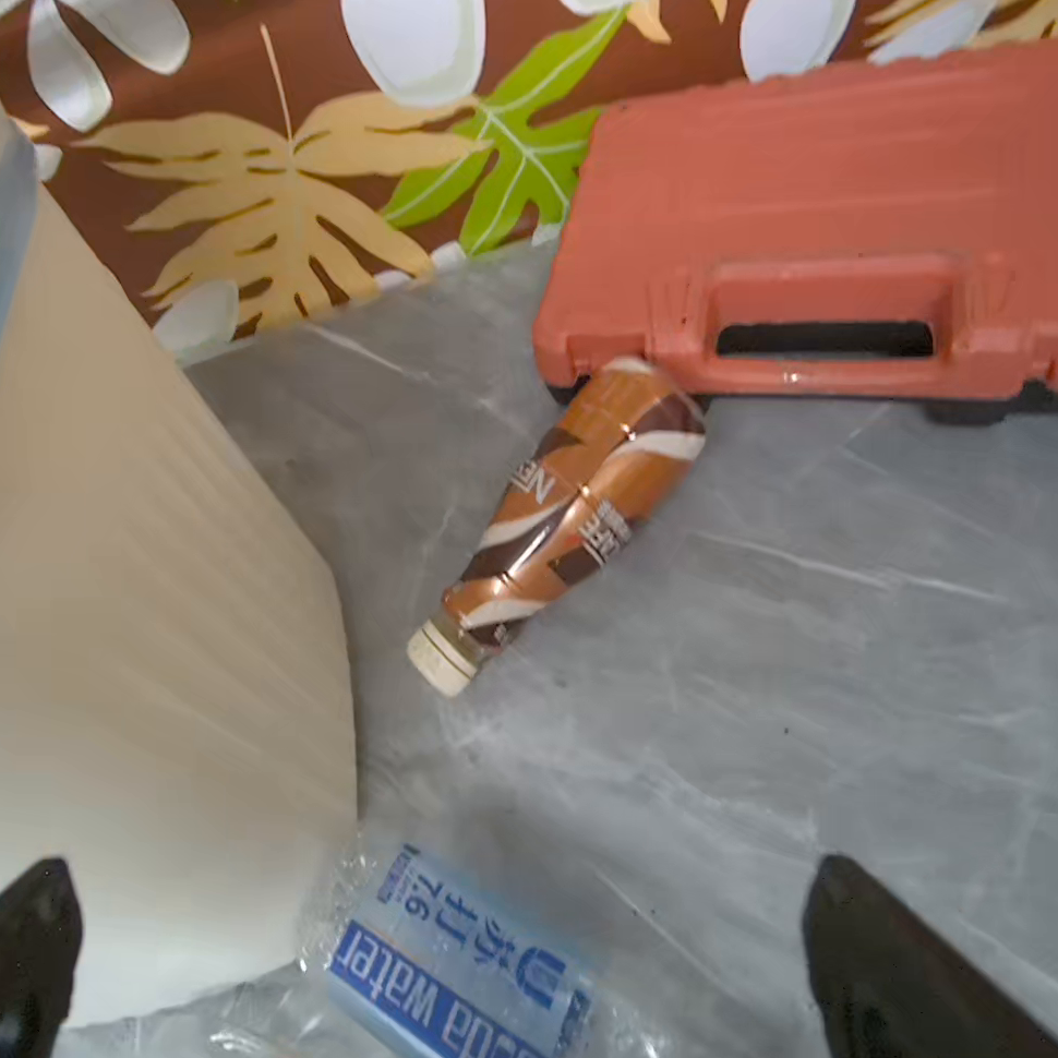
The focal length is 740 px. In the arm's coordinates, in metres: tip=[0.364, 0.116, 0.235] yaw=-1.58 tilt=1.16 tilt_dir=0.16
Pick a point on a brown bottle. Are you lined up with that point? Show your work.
Brown bottle: at (567, 521)
Spot straight below the gripper: (633, 1006)
Gap right in the image: about 0.001 m
Gap up in the image: about 0.161 m
Image right, in the arm's axes = (cos(yaw), sin(yaw)) = (cos(-1.58), sin(-1.58)) = (-0.009, -1.000)
Image up, in the arm's axes = (-sin(yaw), cos(yaw)) = (1.000, -0.009)
Move = gap right * image right + gap up * image up = 0.001 * (-0.009, -1.000) + 0.161 * (1.000, -0.009) = (0.161, -0.002) m
Goal = tip + move = (0.364, 0.116) + (0.161, -0.002) = (0.525, 0.114) m
Length of the move = sqrt(0.161^2 + (-0.002)^2) = 0.161 m
Lined up (within 0.02 m)? 0.161 >= 0.02, so no
